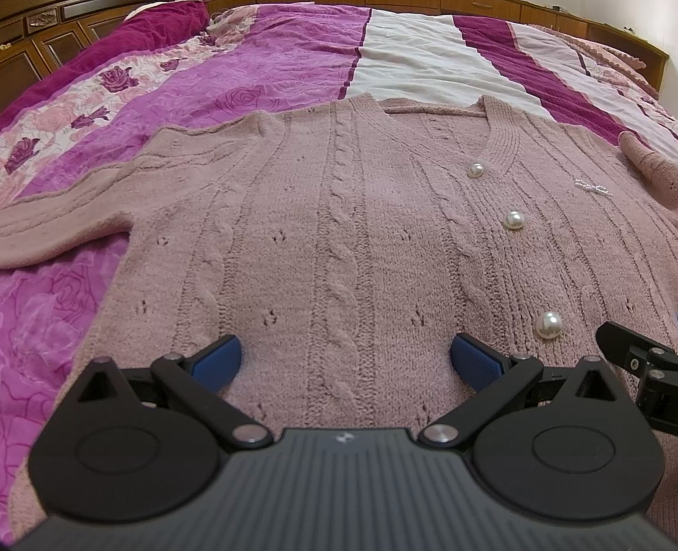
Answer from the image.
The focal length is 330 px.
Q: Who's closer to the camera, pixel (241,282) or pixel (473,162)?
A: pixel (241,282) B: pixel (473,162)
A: A
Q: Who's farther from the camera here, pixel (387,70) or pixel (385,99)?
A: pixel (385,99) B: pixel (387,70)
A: B
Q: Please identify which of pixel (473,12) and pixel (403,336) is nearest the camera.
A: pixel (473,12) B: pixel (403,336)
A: B
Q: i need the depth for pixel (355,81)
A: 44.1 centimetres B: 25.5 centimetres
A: A
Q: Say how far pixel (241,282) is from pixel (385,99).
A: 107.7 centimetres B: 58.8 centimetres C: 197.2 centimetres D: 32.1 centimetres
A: D
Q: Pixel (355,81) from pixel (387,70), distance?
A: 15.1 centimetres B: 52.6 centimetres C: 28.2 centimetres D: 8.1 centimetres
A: D
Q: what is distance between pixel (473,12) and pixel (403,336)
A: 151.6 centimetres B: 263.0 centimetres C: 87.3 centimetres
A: B
